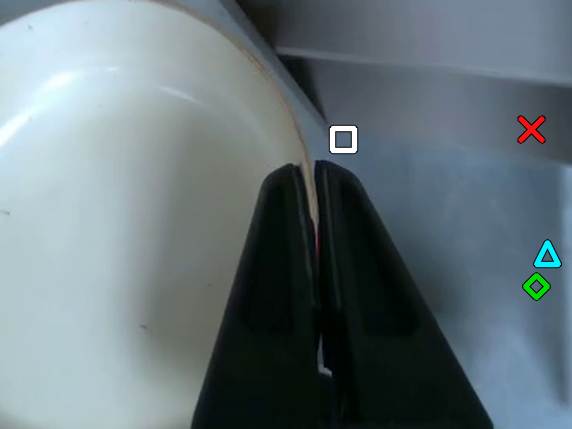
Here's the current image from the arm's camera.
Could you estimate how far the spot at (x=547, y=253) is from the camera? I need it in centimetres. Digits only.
82.1
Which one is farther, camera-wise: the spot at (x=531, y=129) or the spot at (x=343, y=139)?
spot at (x=343, y=139)
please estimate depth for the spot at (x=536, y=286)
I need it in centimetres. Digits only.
82.5
